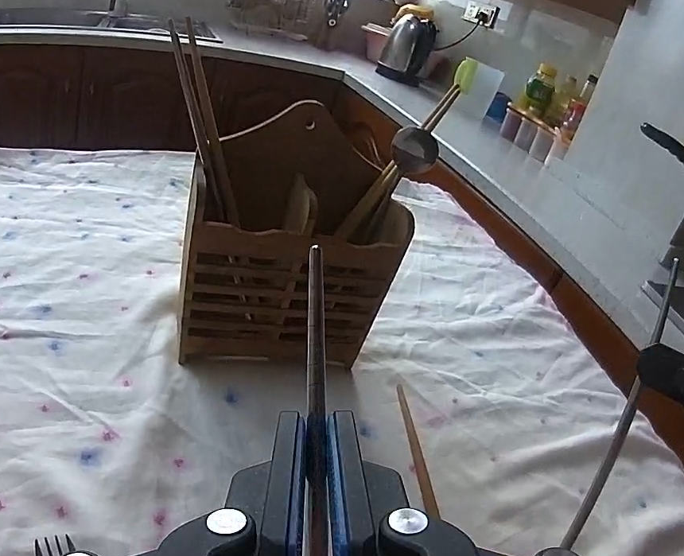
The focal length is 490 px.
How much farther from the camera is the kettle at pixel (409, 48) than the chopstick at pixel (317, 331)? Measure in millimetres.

The kettle at pixel (409, 48) sits 1250 mm further back.

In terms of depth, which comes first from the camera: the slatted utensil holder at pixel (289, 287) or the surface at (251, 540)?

The surface at (251, 540) is in front.

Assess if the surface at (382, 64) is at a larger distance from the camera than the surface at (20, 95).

yes

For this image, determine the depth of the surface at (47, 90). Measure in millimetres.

That's 1034 mm.

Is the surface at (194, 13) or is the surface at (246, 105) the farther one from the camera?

The surface at (194, 13) is further away.

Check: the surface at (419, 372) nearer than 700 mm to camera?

yes

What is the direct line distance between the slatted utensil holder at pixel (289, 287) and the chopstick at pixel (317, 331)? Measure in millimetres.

Approximately 192 mm.

